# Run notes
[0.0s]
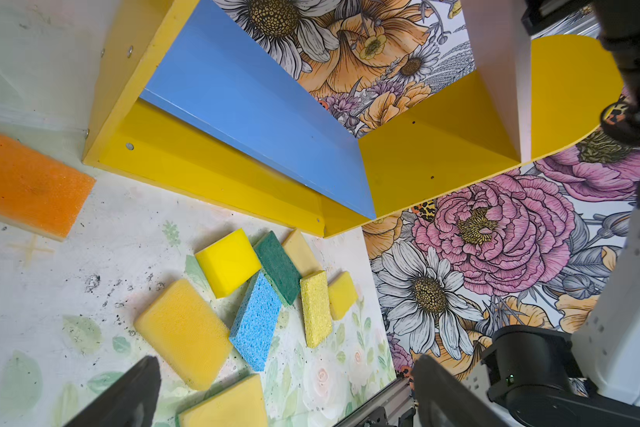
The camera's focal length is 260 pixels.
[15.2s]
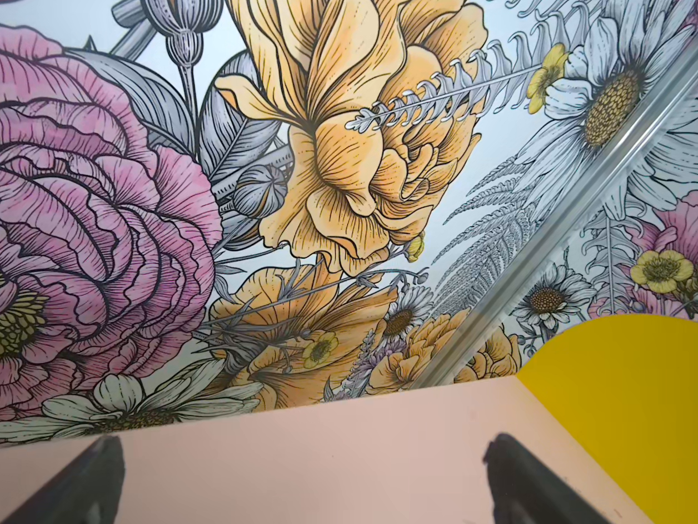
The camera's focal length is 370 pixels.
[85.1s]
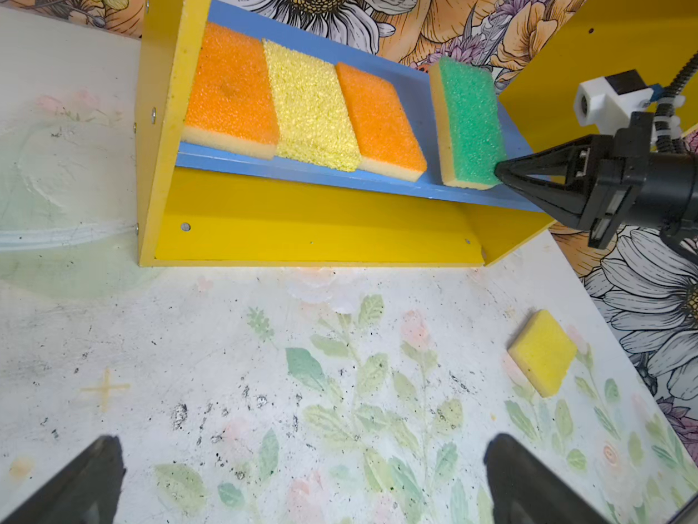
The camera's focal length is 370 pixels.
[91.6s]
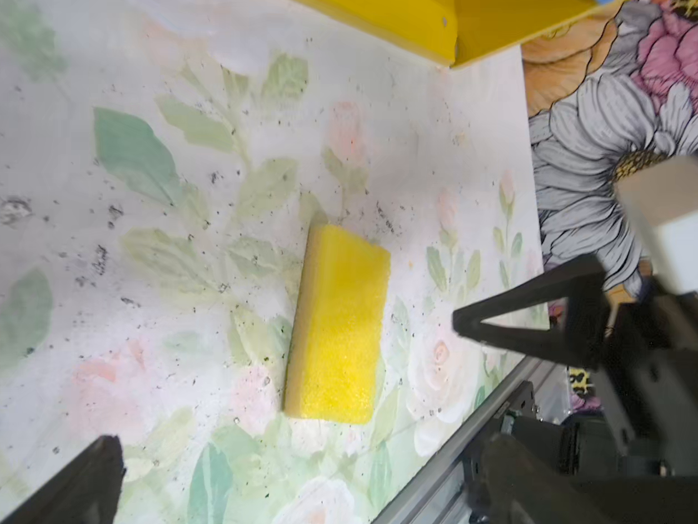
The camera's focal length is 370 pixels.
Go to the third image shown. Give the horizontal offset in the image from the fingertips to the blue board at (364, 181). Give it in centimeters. Right 5.3 centimetres.
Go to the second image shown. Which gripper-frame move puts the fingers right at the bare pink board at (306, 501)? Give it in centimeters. Right 0.1 centimetres, down 7.2 centimetres and forward 3.4 centimetres.
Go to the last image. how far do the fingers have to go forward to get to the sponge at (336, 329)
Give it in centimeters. ~13.5 centimetres.
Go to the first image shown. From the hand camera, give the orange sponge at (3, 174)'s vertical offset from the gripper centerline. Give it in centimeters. Up 2.0 centimetres.
